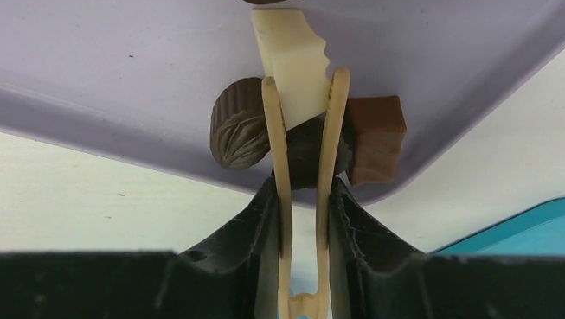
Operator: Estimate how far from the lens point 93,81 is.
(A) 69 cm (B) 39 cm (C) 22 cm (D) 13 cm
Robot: (D)
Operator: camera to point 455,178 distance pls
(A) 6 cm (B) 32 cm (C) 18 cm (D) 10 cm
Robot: (C)
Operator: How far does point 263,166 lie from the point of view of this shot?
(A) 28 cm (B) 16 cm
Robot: (B)
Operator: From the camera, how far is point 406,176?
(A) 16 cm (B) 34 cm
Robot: (A)
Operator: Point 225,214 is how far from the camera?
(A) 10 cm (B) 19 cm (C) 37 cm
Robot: (B)
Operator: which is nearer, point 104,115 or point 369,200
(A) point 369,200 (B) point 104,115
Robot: (B)
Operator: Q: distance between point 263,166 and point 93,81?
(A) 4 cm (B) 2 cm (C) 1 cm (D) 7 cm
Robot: (D)
